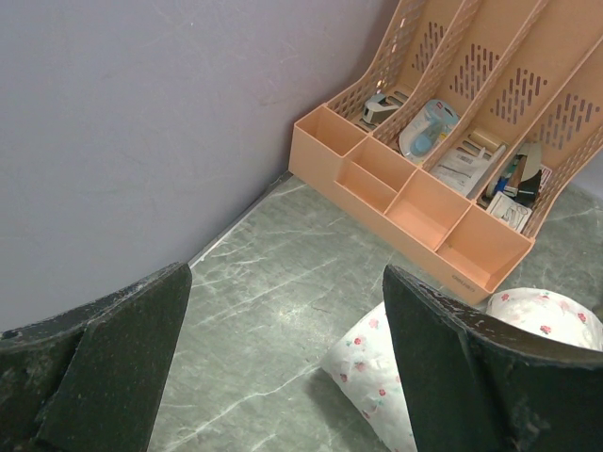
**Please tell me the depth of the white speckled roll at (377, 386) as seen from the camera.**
32.3 cm

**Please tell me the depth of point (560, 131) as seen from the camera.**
57.0 cm

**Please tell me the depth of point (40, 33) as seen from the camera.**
19.9 cm

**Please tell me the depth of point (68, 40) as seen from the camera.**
21.1 cm

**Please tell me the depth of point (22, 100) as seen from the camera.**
21.0 cm

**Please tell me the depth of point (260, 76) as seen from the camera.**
38.5 cm

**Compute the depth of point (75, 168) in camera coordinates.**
26.5 cm

